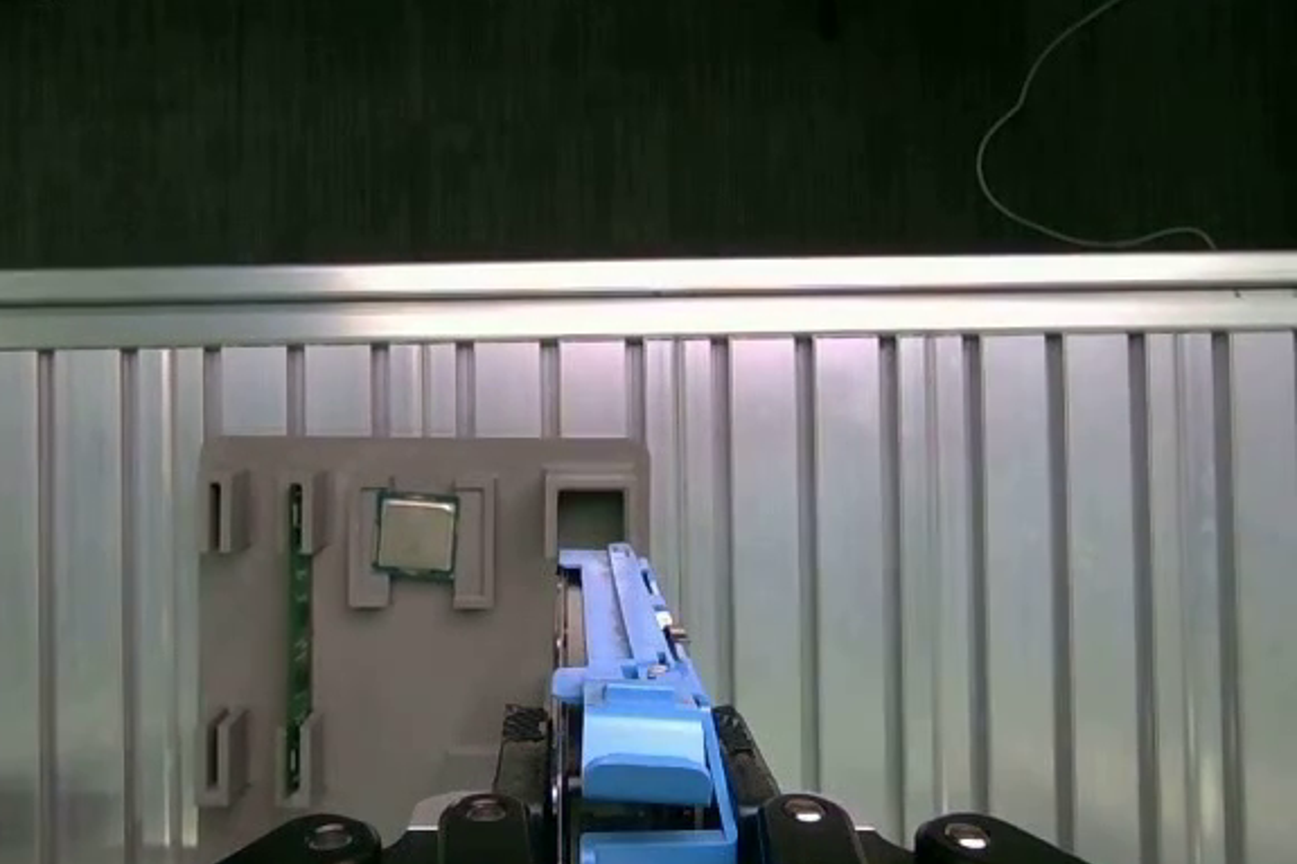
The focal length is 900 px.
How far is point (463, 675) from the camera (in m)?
0.404
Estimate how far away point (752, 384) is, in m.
0.417
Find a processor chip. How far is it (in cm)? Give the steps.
Position in the image: (418, 522)
Edge pixels: (414, 574), (418, 496)
Apparent span = √((418 − 414)² + (574 − 496)²) = 78 px
Real span ≈ 3.5 cm
Distance from the camera = focal length × real span / apparent span = 900 × 3.5 / 78 = 40.4 cm
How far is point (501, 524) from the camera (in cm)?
40.6
